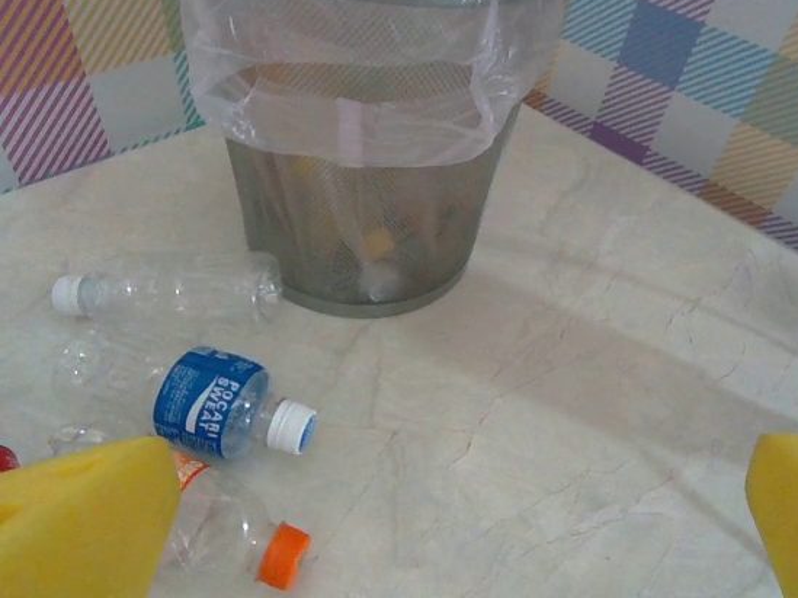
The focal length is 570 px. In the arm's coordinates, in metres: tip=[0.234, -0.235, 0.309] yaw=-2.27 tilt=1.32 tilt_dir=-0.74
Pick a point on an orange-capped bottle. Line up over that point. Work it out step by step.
Orange-capped bottle: at (234, 540)
Spot straight below the gripper: below the picture
Error right in the picture ≈ -0.086 m
Error up in the picture ≈ 0.083 m
Picture right, in the arm's axes = (cos(yaw), sin(yaw)) = (cos(-2.27), sin(-2.27)) = (-0.644, -0.765)
Picture up, in the arm's axes = (-sin(yaw), cos(yaw)) = (0.765, -0.644)
Move = error right × picture right + error up × picture up = -0.086 × (-0.644, -0.765) + 0.083 × (0.765, -0.644) = (0.119, 0.012) m
Goal = tip + move = (0.234, -0.235) + (0.119, 0.012) = (0.353, -0.223) m
Distance to move = √(0.119² + 0.012²) = 0.120 m
Already lined up (within 0.02 m)? 0.120 ≥ 0.02, so no
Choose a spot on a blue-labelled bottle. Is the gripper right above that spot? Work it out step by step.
Blue-labelled bottle: at (215, 402)
Spot straight below the gripper: below the picture
Error right in the picture ≈ -0.113 m
Error up in the picture ≈ 0.153 m
Picture right, in the arm's axes = (cos(yaw), sin(yaw)) = (cos(-2.27), sin(-2.27)) = (-0.644, -0.765)
Picture up, in the arm's axes = (-sin(yaw), cos(yaw)) = (0.765, -0.644)
Move = error right × picture right + error up × picture up = -0.113 × (-0.644, -0.765) + 0.153 × (0.765, -0.644) = (0.190, -0.012) m
Goal = tip + move = (0.234, -0.235) + (0.190, -0.012) = (0.424, -0.247) m
Distance to move = √(0.190² + (-0.012)²) = 0.190 m
Lined up (within 0.02 m)? 0.190 ≥ 0.02, so no
